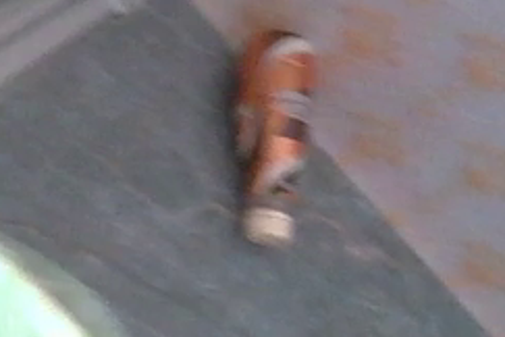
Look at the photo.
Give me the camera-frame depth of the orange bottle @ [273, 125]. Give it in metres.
0.613

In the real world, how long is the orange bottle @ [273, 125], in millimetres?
166

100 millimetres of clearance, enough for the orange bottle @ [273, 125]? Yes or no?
Yes.

